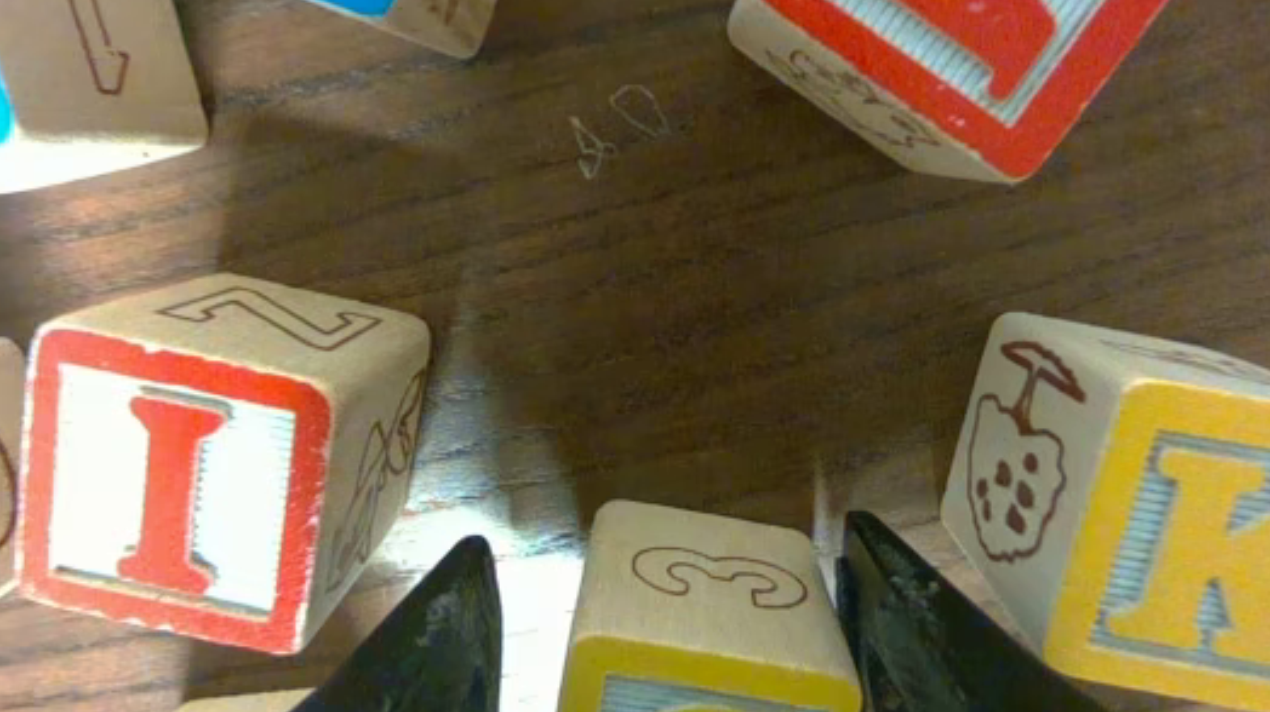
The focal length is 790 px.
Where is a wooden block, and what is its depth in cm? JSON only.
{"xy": [706, 642], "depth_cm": 7.7}
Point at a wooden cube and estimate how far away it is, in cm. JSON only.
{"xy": [37, 85], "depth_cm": 7.3}
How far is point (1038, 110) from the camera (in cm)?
6.6
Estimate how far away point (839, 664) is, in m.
0.077
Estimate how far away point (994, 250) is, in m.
0.098
